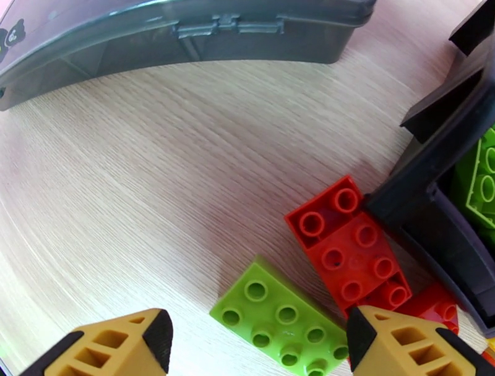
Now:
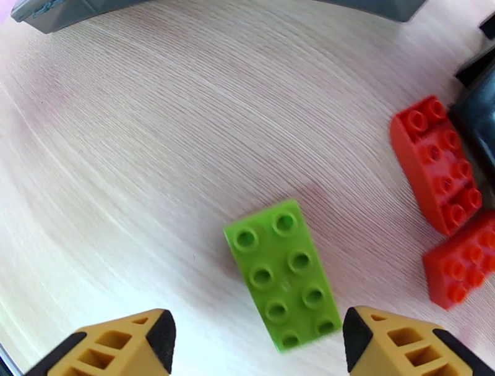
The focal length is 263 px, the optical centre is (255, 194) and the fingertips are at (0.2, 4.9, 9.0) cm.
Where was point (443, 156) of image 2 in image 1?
[349, 258]
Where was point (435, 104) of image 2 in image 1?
[341, 195]
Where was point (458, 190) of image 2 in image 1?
[374, 289]
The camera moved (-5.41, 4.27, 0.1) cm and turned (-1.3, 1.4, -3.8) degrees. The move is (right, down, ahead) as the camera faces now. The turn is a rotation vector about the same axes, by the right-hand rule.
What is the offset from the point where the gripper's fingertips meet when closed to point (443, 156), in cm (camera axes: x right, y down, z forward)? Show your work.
Match in image 1: (349, 258)
Lens distortion: too large to triangulate
Depth by eye ≈ 9.8 cm
Right of the camera ≈ 9.0 cm
Down from the camera ≈ -1.8 cm
From the fingertips = (right, down, depth) - fingertips = (9.0, -1.8, 9.8) - (0.2, 4.9, 9.0) = (8.8, -6.7, 0.8) cm
Between the fingers? no
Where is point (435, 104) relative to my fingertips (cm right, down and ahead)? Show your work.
Match in image 1: (341, 195)
Lens distortion: too large to triangulate
Depth by eye ≈ 9.6 cm
Right of the camera ≈ 8.7 cm
Down from the camera ≈ -4.3 cm
From the fingertips = (right, down, depth) - fingertips = (8.7, -4.3, 9.6) - (0.2, 4.9, 9.0) = (8.5, -9.2, 0.6) cm
Between the fingers? no
